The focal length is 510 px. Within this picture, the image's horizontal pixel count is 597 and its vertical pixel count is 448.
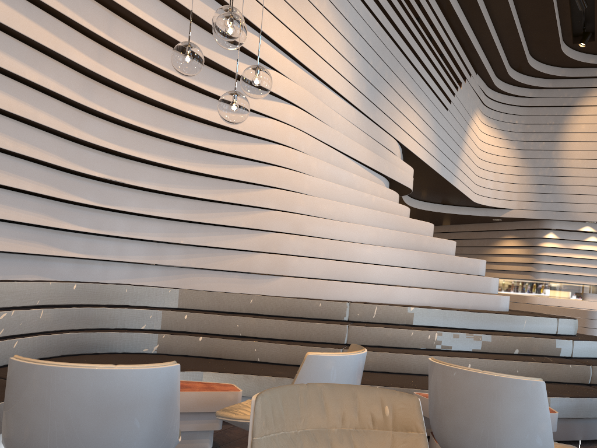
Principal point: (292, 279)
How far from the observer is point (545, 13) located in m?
8.51

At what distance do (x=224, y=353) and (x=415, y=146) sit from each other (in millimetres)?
4422

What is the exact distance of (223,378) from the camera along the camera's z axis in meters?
3.64

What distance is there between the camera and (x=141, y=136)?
3.53 m

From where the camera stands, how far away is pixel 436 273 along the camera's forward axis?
5044 mm

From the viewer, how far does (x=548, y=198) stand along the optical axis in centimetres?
1065

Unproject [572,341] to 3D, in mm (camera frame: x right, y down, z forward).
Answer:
(2606, 575, 4779)

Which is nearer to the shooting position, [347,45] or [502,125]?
[347,45]

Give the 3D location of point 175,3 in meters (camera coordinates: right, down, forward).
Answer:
(-0.73, -1.71, 3.19)

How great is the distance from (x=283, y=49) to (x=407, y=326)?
2.54 metres

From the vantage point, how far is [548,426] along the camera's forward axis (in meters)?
2.19

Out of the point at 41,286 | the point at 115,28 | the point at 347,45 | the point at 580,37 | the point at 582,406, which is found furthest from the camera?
the point at 580,37

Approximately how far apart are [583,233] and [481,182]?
2507 mm

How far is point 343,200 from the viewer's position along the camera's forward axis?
16.0 ft

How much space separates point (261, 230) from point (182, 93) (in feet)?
4.29

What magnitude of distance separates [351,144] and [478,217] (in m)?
7.11

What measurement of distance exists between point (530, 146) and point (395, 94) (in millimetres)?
5917

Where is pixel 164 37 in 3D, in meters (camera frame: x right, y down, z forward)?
(-0.81, -1.54, 3.27)

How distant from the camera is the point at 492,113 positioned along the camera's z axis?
10.7 m

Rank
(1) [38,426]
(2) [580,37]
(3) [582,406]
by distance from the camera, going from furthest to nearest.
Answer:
1. (2) [580,37]
2. (3) [582,406]
3. (1) [38,426]

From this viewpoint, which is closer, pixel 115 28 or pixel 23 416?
pixel 23 416

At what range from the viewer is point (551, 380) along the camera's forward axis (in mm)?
4372
